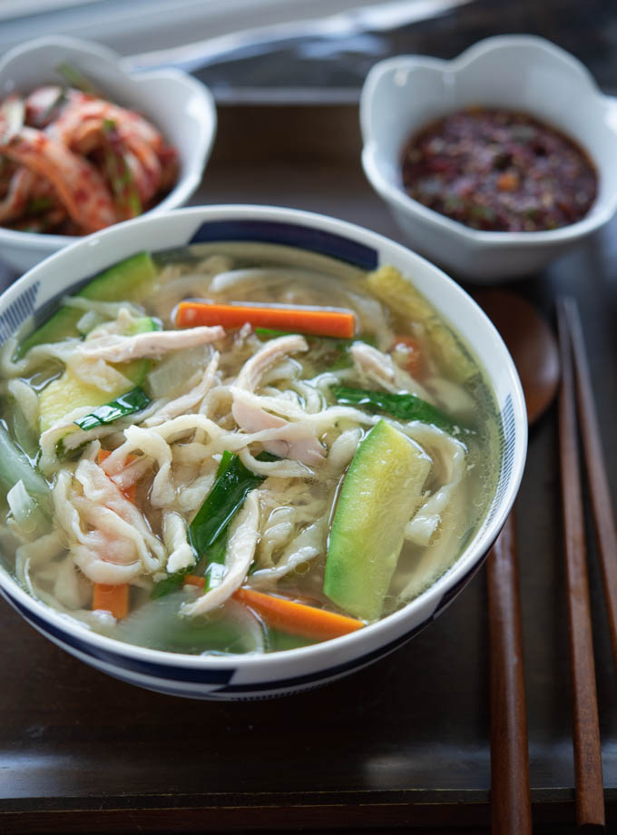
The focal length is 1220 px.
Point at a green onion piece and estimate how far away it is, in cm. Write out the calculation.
Location: (215, 521)
Edges: (162, 595), (262, 452)
Size in the image = sqrt((262 - 162)^2 + (595 - 452)^2) = 174 px
True size ≈ 5.2 cm
Depth = focal length * true size / size in the image = 1220 * 5.2 / 174 = 36.5 cm
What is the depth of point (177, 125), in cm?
52.3
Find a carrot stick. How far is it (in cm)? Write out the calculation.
Location: (269, 318)
Edges: (176, 312), (354, 323)
Size in the image = sqrt((354 - 176)^2 + (323 - 312)^2) = 178 px
True size ≈ 6.0 cm
Depth = focal length * true size / size in the image = 1220 * 6.0 / 178 = 41.1 cm
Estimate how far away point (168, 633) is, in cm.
33.8
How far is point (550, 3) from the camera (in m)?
0.671
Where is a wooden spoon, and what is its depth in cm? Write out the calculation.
Location: (525, 346)
Edges: (499, 289), (550, 404)
Size in the image = sqrt((550 - 499)^2 + (404 - 289)^2) = 126 px
True size ≈ 4.8 cm
Depth = focal length * true size / size in the image = 1220 * 4.8 / 126 = 46.5 cm
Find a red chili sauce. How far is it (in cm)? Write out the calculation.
Location: (498, 171)
Edges: (404, 155), (596, 188)
Size in the image = sqrt((596 - 404)^2 + (188 - 155)^2) = 195 px
True size ≈ 8.2 cm
Depth = focal length * true size / size in the image = 1220 * 8.2 / 195 = 51.3 cm
